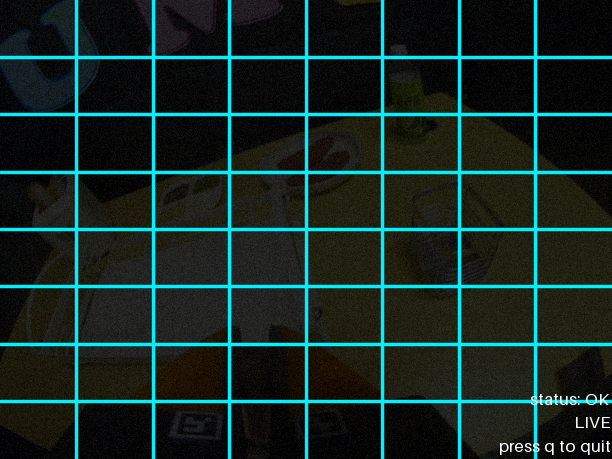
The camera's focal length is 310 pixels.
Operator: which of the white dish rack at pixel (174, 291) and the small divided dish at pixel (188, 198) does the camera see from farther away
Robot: the small divided dish
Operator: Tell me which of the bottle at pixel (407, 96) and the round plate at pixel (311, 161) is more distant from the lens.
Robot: the round plate
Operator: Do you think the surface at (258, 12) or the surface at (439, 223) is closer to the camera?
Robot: the surface at (439, 223)
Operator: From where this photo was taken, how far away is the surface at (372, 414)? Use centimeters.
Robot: 7.0 cm
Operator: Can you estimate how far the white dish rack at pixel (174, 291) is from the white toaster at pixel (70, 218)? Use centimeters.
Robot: 27.0 cm
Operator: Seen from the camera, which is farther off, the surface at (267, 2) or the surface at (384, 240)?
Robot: the surface at (267, 2)
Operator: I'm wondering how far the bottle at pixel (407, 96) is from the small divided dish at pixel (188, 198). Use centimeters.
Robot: 47.9 cm
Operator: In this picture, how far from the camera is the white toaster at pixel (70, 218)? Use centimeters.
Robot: 45.8 cm
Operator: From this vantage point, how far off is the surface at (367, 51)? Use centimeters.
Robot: 68.8 cm
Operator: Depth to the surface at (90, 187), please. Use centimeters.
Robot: 72.5 cm
